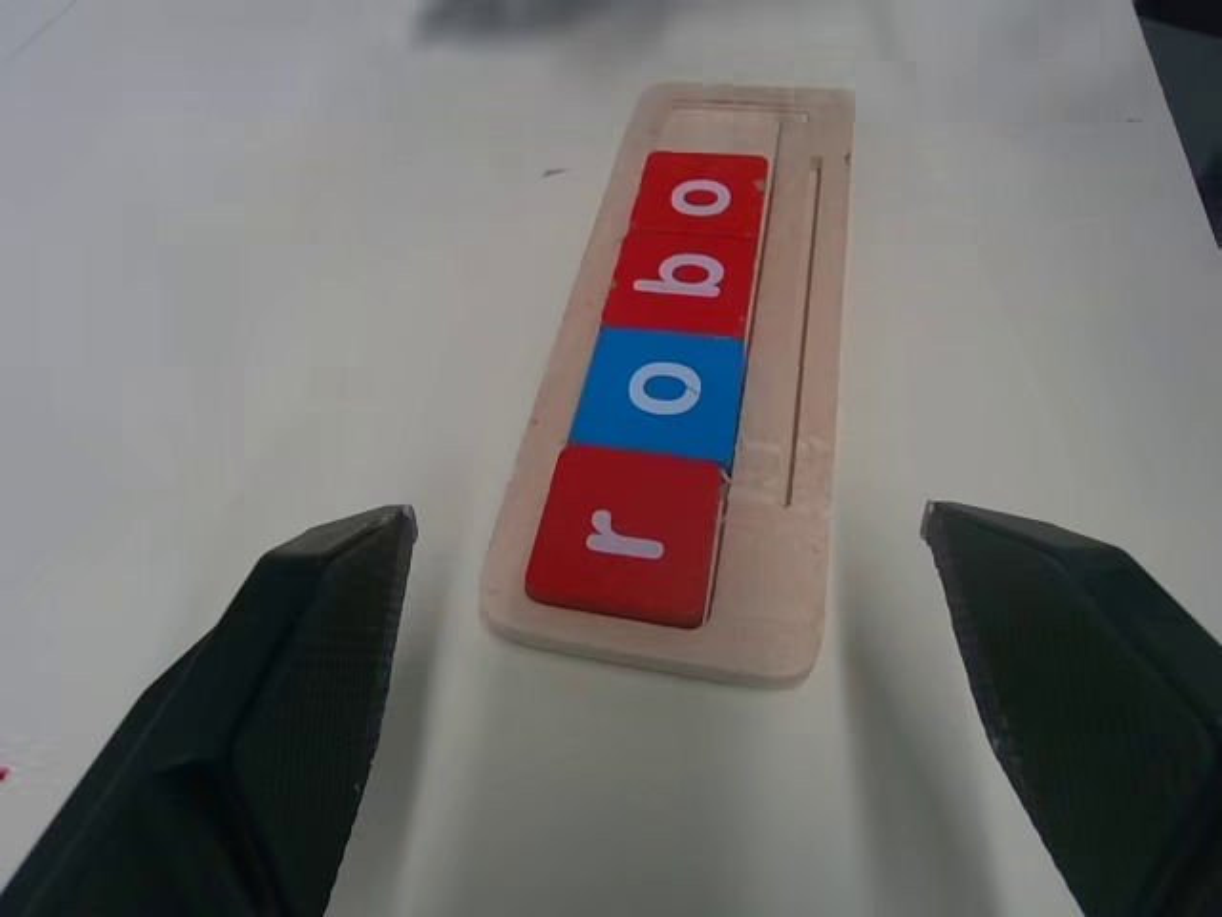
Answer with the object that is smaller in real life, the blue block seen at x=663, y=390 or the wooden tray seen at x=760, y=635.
the blue block
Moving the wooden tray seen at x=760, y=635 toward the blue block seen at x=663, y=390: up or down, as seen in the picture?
up
